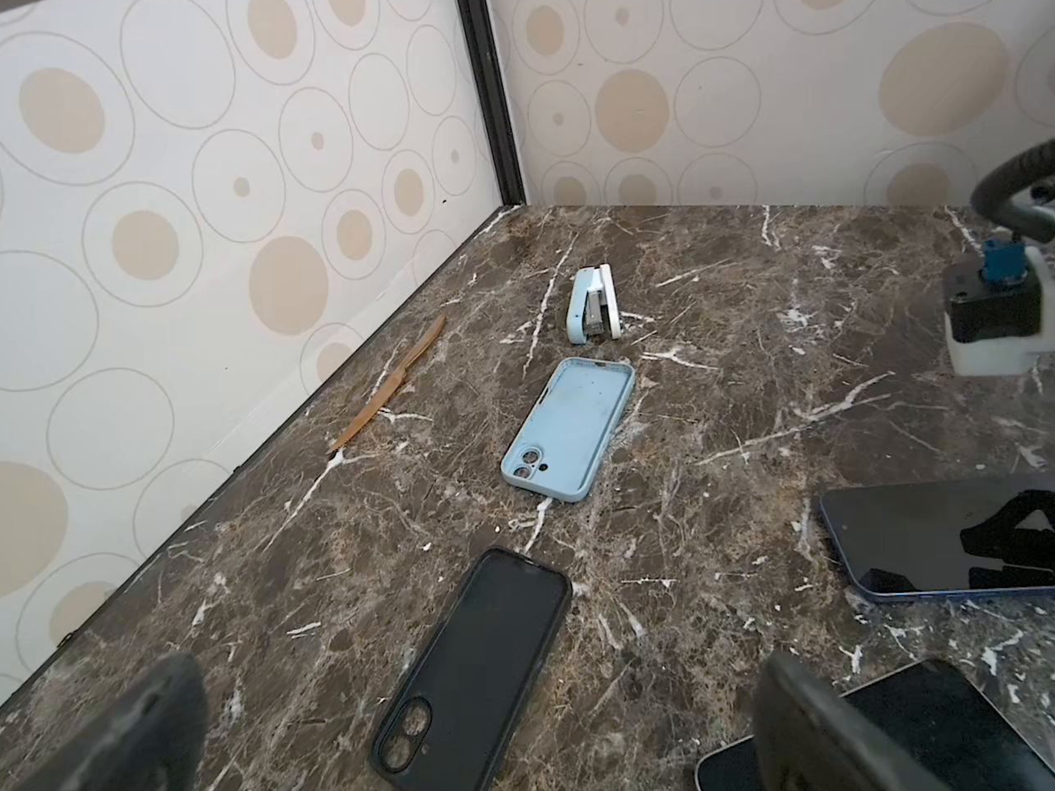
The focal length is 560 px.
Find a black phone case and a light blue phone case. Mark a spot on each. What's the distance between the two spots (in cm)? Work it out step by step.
Black phone case: at (478, 667), depth ~ 35.2 cm
Light blue phone case: at (565, 433), depth ~ 47.9 cm
Difference in the image plane ~ 14.5 cm
Depth difference = 47.9 - 35.2 = 12.7 cm
Straight-line distance = sqrt(difference in the image plane**2 + depth difference**2) = sqrt(14.5**2 + 12.7**2) = 19.3 cm
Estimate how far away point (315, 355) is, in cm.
67.4
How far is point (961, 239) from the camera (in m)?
0.53
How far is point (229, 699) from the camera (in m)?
0.38
